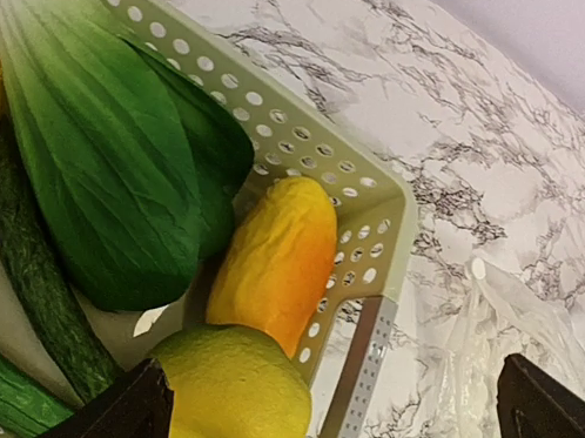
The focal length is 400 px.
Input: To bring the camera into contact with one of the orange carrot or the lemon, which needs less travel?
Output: the lemon
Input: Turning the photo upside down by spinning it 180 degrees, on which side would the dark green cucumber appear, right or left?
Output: right
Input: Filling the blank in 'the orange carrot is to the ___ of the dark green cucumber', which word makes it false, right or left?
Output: left
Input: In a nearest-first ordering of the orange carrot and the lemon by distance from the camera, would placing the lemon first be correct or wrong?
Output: correct
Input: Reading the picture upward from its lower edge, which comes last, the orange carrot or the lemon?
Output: the orange carrot
